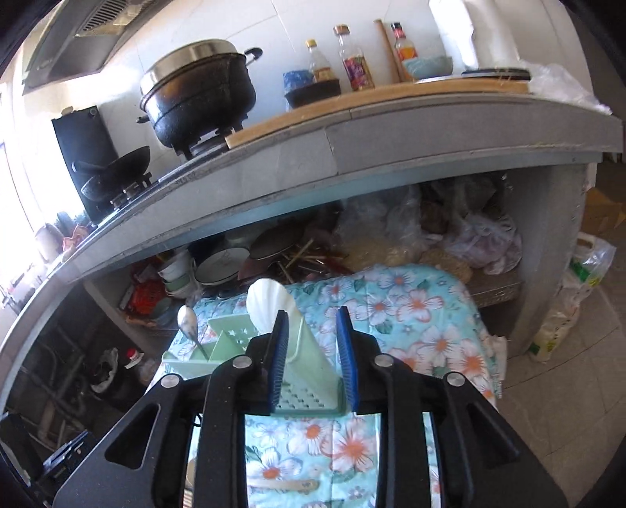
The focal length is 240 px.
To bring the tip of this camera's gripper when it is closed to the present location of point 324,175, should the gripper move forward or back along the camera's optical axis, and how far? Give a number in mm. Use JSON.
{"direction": "forward", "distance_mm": 131}

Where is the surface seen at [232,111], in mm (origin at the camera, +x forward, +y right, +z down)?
(435, -170, -321)

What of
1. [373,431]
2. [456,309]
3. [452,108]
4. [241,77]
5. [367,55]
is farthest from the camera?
[367,55]

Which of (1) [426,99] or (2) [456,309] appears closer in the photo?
(1) [426,99]

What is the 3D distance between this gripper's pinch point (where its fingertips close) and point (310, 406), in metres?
0.175

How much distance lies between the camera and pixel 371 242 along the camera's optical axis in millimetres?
523

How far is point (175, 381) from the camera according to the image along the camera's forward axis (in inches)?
2.58

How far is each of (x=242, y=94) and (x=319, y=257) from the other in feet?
1.372

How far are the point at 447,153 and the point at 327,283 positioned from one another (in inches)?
12.31

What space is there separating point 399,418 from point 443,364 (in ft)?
0.850

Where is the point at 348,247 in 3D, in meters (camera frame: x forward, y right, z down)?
(0.541, 0.085, -0.023)

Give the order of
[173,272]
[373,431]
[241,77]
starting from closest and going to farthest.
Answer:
[373,431] < [241,77] < [173,272]

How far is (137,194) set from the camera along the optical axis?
1.431 feet

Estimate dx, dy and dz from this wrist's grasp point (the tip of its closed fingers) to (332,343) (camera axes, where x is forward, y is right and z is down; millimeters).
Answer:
(206, 31, 88)

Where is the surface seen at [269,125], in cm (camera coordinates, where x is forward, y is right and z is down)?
(25.7, -5.0, -16.1)

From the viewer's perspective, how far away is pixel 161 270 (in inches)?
29.23

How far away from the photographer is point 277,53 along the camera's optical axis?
1.863 ft

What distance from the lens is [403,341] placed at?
29.3 centimetres

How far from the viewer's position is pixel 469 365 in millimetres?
235

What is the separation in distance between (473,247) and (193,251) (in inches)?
36.33

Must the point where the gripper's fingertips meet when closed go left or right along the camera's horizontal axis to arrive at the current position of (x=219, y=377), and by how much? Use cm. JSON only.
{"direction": "left", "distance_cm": 3.1}

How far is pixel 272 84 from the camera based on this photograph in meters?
0.637

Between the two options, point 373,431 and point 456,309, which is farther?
point 456,309

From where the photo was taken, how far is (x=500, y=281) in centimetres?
43.2

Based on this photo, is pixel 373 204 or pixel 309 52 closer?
pixel 373 204

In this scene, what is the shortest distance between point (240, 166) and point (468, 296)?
0.395 m

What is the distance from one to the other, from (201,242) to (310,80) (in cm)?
76.1
